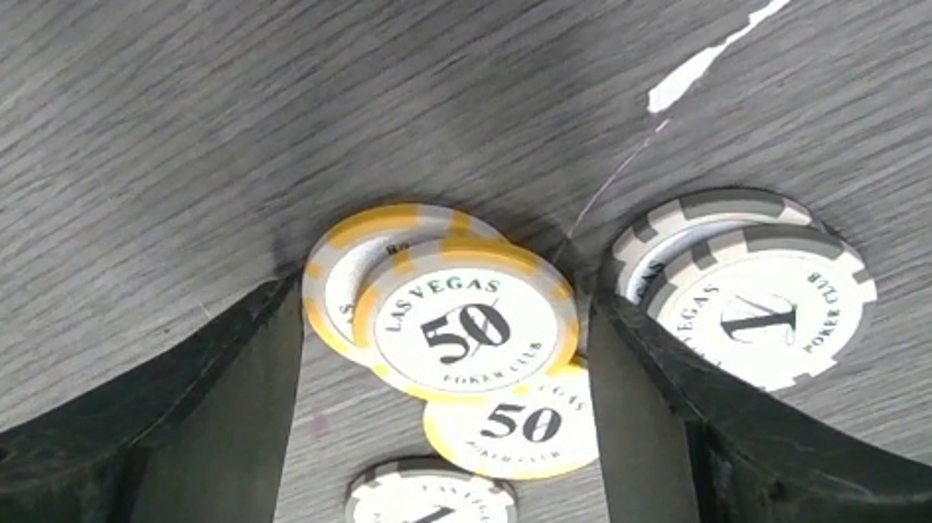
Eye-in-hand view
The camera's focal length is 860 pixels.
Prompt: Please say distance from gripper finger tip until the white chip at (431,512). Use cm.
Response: Approximately 6.8 cm

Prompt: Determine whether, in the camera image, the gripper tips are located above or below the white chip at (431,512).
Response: Above

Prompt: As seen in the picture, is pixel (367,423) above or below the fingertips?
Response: Below

